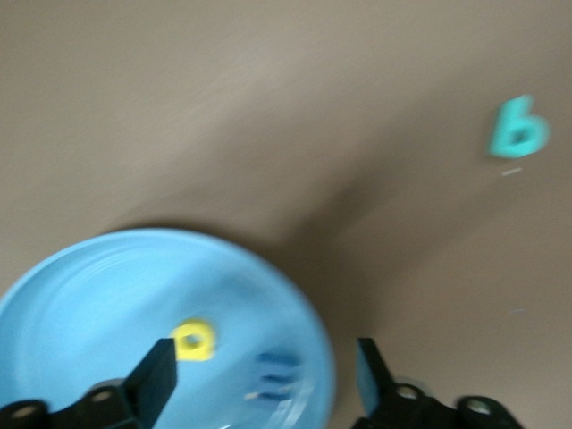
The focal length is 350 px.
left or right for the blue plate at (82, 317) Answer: Left, judging by the image.
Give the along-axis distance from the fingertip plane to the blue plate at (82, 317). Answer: 0.041 meters forward.
